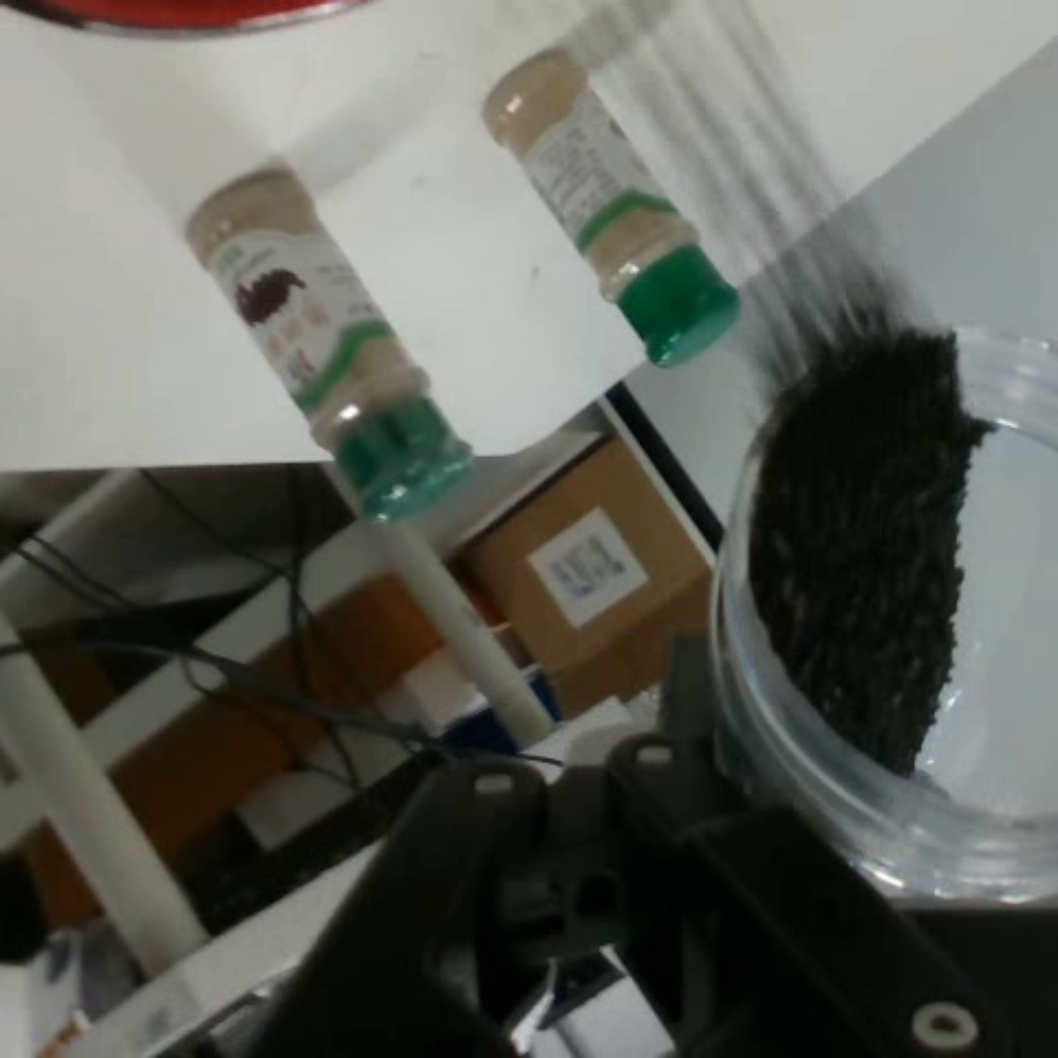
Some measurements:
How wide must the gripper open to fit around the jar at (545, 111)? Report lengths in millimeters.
33 millimeters
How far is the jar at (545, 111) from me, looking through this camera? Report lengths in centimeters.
42.1 centimeters
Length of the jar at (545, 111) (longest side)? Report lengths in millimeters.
104 millimeters
